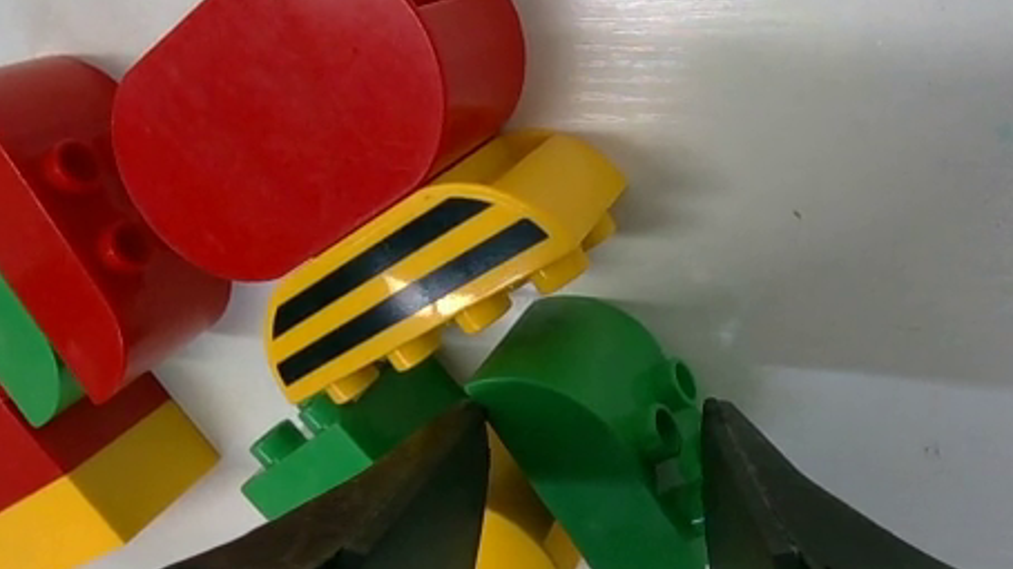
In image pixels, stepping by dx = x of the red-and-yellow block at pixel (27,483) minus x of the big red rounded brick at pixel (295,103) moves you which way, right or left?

Left

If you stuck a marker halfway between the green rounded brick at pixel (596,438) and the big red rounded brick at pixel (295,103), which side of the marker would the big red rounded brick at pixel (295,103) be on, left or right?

Left

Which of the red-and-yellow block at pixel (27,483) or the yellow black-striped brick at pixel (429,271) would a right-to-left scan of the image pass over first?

The yellow black-striped brick

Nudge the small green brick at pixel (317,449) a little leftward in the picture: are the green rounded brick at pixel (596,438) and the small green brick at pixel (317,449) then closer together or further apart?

Further apart

